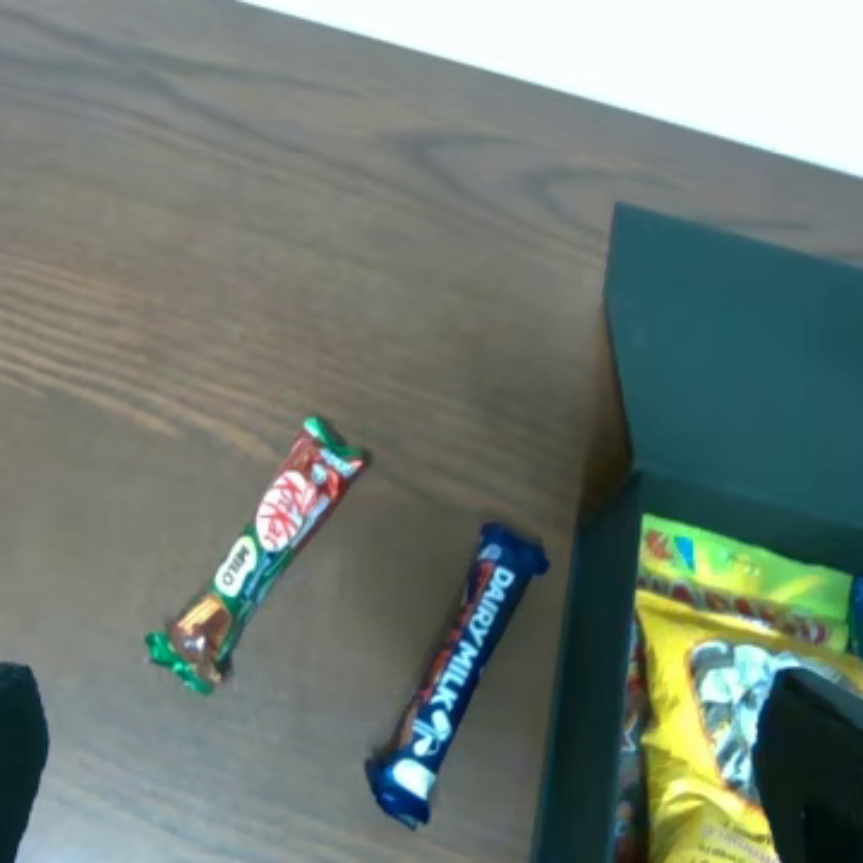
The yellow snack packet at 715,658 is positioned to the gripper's right.
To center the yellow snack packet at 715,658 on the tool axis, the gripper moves 137 mm to the right and 160 mm down.
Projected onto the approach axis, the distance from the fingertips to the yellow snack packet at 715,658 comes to 185 mm.
